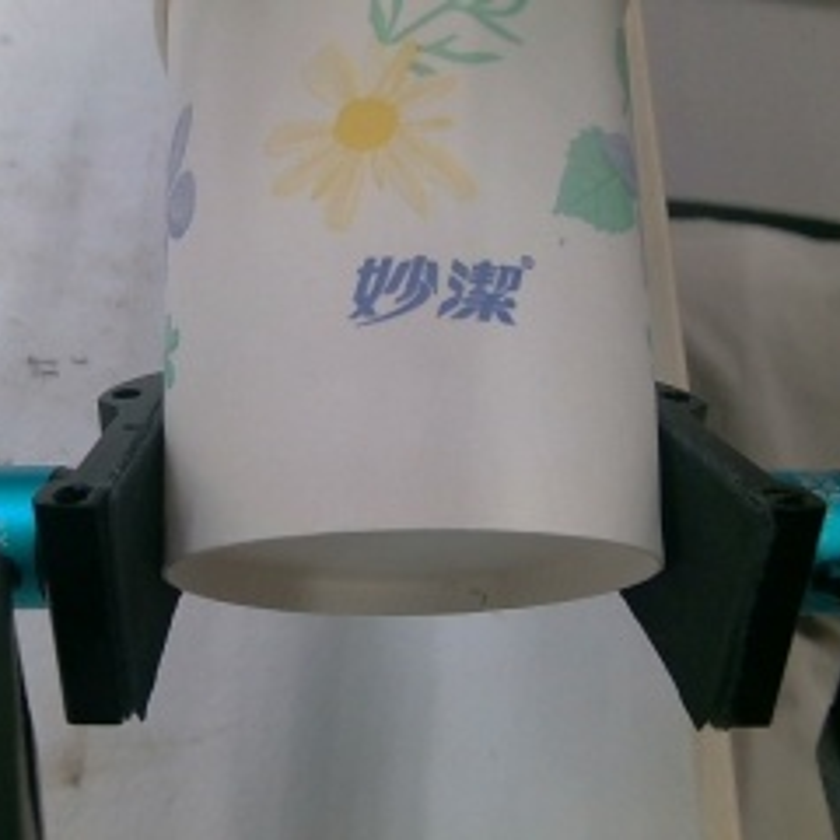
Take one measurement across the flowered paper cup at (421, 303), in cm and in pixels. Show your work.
True span ~ 4.6 cm
Opposite edges: (171, 308), (647, 300)
Span in pixels = sqrt((647 - 171)**2 + (308 - 300)**2) = 476 px
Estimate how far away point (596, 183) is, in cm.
6.9
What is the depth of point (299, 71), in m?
0.068
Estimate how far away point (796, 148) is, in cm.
67.1
